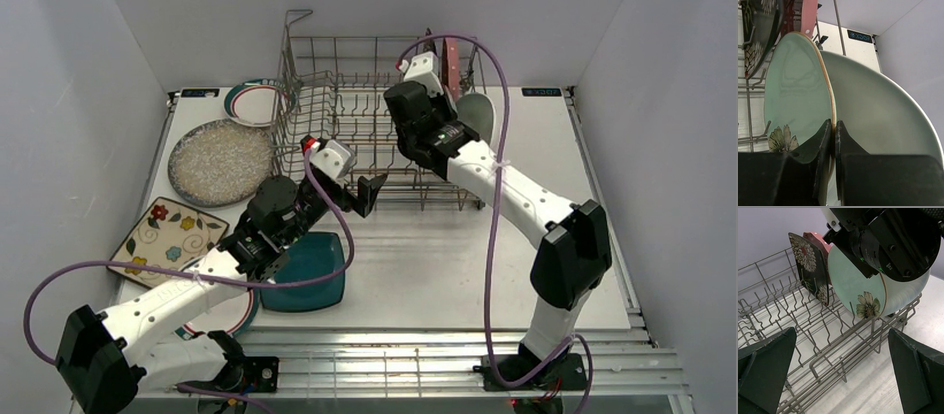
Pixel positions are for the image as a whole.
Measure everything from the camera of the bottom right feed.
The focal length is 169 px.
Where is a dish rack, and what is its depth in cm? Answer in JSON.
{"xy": [777, 315], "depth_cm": 55.1}
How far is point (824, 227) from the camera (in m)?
0.64
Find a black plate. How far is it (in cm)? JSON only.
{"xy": [809, 264], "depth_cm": 53.0}
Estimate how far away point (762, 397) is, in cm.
9.3
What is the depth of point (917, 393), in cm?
8.5
